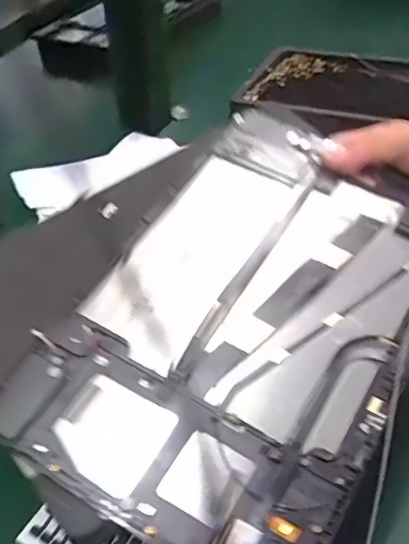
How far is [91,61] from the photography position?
29.95 inches

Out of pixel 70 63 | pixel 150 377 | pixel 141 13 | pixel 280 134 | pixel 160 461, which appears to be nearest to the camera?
pixel 160 461

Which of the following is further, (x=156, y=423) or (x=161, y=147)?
(x=161, y=147)

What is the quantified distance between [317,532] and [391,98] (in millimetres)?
524

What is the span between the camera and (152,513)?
0.20 m

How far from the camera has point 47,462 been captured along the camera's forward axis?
21.6 cm

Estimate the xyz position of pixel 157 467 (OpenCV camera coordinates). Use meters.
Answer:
(-0.019, 0.079, 0.216)

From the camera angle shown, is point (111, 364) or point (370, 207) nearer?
point (111, 364)

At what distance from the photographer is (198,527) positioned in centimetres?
20.1

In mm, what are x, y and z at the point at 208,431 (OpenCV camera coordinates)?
(2, 67, 227)

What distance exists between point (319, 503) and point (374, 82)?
1.785 feet

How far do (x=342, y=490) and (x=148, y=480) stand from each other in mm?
76

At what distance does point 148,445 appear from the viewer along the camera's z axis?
0.22 meters

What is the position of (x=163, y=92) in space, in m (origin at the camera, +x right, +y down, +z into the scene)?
(-0.043, -0.182, 0.589)

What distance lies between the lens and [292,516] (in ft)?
0.67

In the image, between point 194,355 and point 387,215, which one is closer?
point 194,355

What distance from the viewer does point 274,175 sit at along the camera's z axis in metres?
0.32

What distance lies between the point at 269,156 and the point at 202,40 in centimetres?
63.8

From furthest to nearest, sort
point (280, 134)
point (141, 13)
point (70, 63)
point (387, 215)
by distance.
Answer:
1. point (70, 63)
2. point (141, 13)
3. point (280, 134)
4. point (387, 215)

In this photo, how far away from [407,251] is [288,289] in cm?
7.1

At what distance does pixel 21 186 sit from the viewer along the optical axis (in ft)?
1.63

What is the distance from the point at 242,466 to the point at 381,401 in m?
0.07

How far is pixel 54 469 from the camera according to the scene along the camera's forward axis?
0.703 feet
